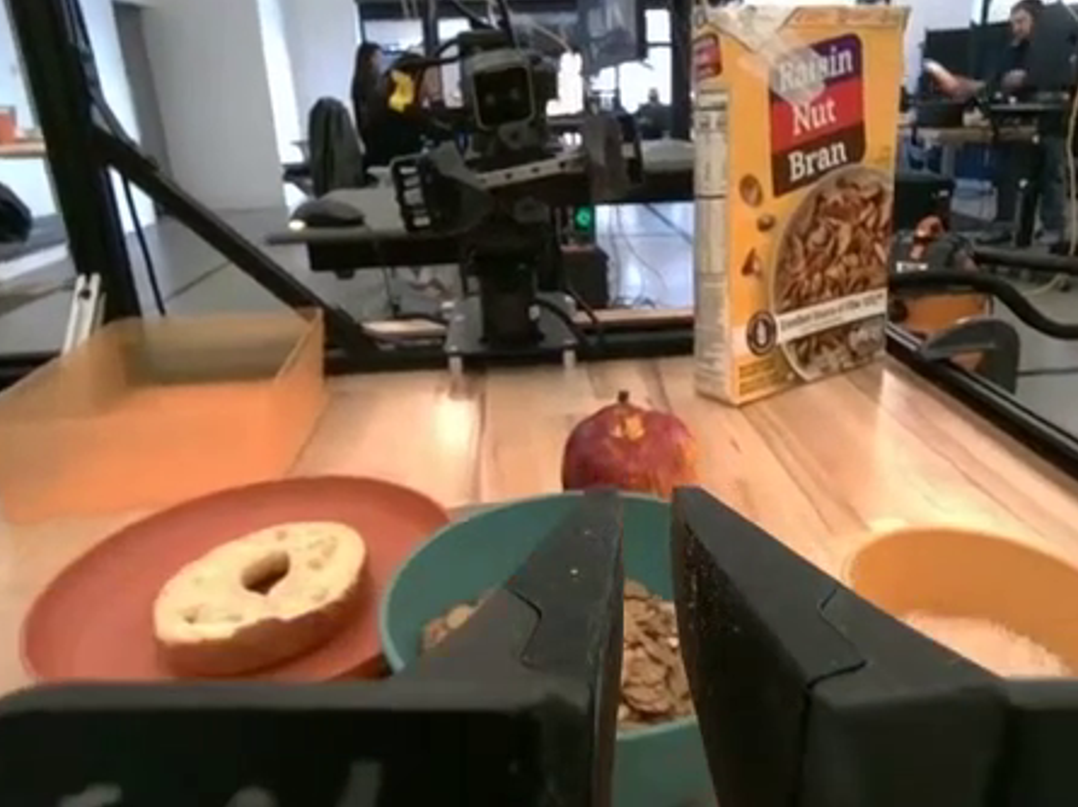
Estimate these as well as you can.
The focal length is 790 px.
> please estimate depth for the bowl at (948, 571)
262 millimeters, roughly.
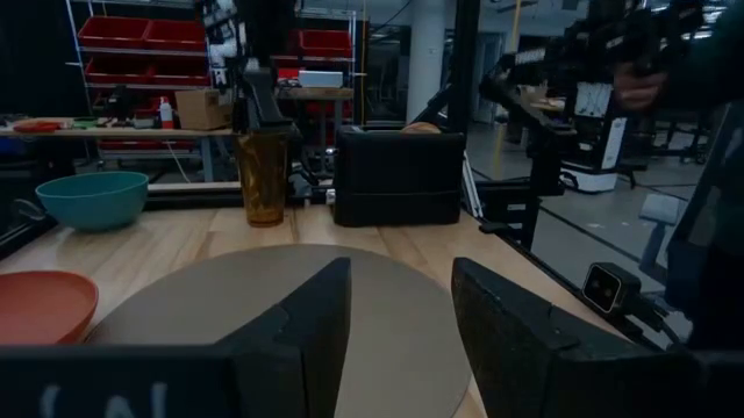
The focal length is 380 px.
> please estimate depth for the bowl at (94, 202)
574 millimeters, roughly.
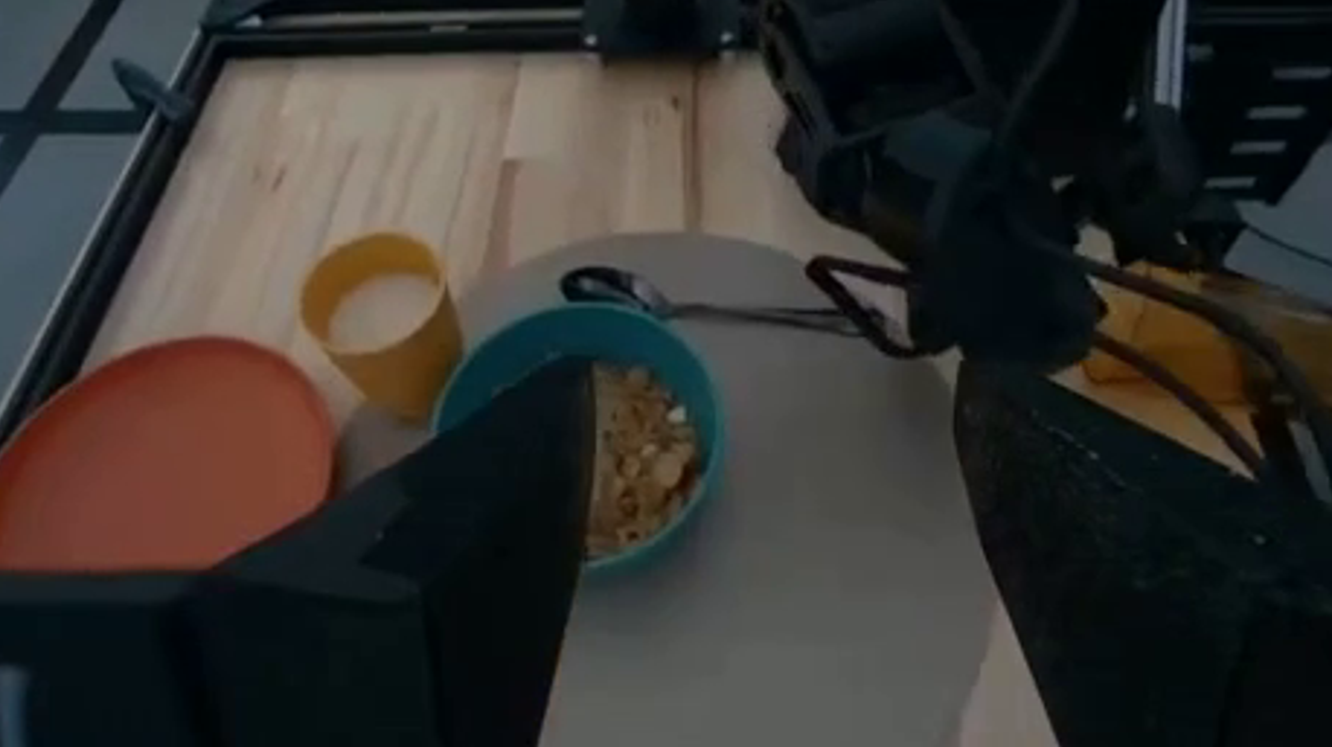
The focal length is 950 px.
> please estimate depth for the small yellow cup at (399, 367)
503 millimeters, roughly.
